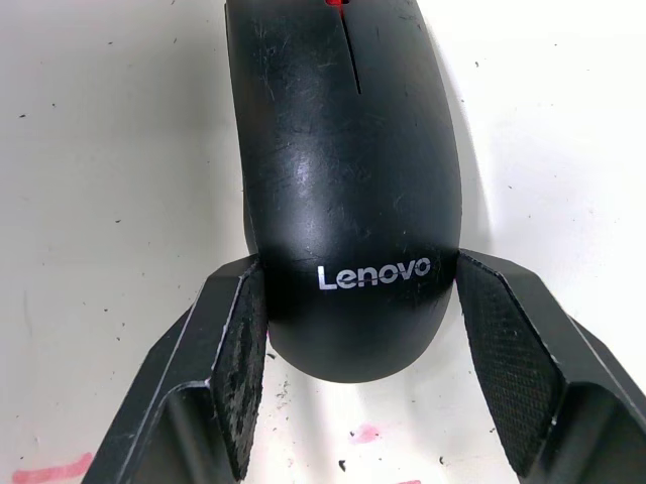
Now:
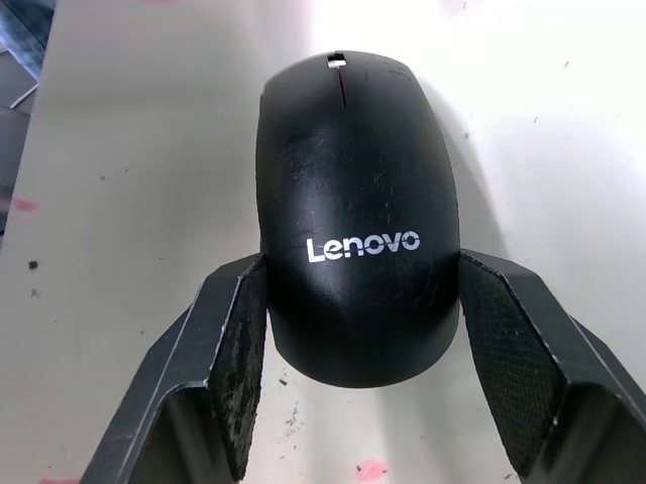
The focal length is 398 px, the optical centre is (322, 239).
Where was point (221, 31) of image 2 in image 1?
out of view
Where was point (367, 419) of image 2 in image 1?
[359, 388]
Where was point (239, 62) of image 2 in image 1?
out of view
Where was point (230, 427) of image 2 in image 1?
on the gripper
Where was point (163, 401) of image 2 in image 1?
on the gripper
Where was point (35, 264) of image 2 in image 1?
out of view
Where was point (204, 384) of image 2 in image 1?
on the gripper
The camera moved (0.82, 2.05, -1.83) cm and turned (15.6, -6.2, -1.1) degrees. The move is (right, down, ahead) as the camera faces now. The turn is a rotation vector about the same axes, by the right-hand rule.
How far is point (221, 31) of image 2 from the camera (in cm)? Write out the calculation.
In image 1: out of view, so can't triangulate
Estimated depth ≈ 16.9 cm
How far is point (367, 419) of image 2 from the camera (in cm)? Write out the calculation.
In image 1: (359, 388)
Lens distortion: small
Without the rotation = (359, 388) rotated by (-15.6, 6.2, 1.1) degrees = (408, 535)
Disparity in y = 535 - 419 = 116 px
Pixels from centre = 535 - 239 = 296 px
Depth = (focal length * move down - pixels from centre * move ahead) / disparity = (398 * 2.05 - 296 * (-1.83)) / 116 = (815.9 - (-541.68)) / 116 = 1357.58 / 116 = 11.7 cm
